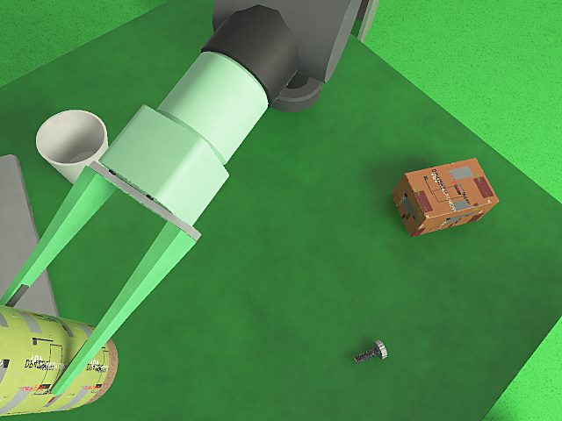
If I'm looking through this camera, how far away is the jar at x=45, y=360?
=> The jar at x=45, y=360 sits about 276 millimetres away.
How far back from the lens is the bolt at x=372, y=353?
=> 603 millimetres from the camera.
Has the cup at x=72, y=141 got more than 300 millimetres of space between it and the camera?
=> Yes
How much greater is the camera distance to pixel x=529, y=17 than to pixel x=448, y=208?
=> About 1429 millimetres.
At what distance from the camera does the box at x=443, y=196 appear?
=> It's about 662 millimetres away.
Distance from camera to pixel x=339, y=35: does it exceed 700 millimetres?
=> No
